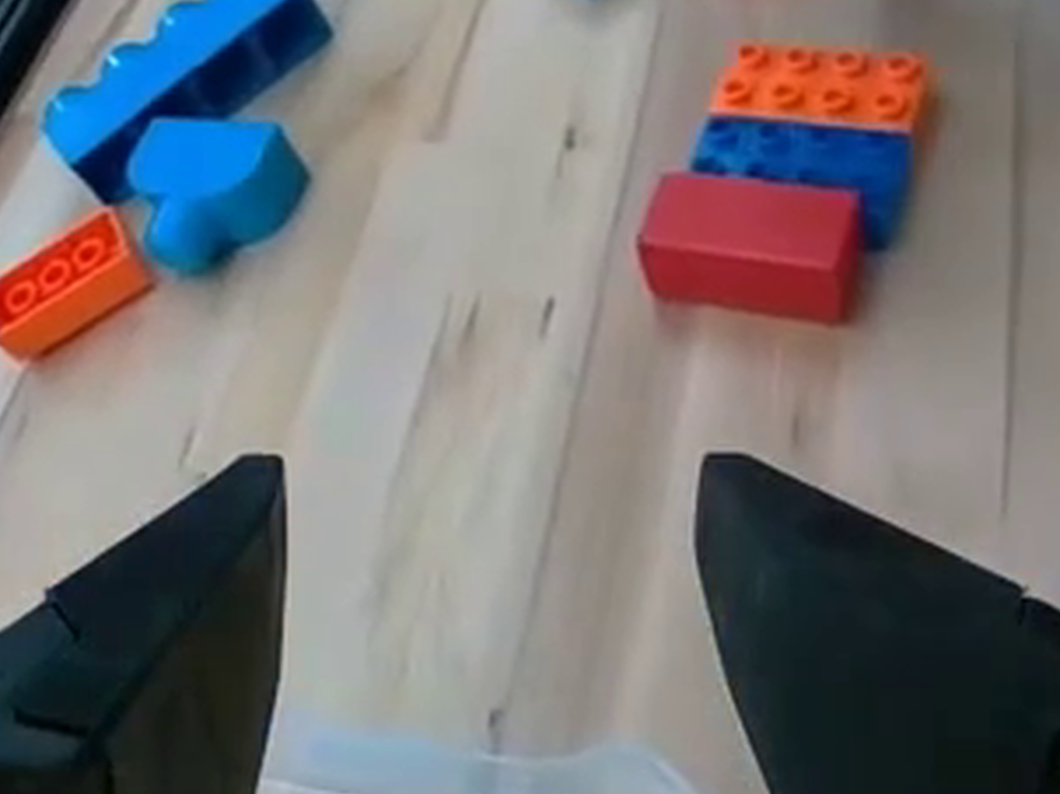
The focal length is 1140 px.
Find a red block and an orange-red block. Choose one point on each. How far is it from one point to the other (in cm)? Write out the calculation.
Red block: pixel (750, 246), depth ~ 33.3 cm
Orange-red block: pixel (788, 82), depth ~ 37.3 cm
Gap in the image plane ~ 6.2 cm
Depth gap = 37.3 - 33.3 = 4.0 cm
Distance = sqrt(gap in the image plane**2 + depth gap**2) = sqrt(6.2**2 + 4.0**2) = 7.4 cm
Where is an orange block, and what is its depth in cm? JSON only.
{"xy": [82, 274], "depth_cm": 45.3}
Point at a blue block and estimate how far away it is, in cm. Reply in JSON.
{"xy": [239, 36], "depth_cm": 48.1}
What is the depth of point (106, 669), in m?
0.066
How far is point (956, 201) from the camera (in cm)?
34.9
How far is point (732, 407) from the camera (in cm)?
33.9
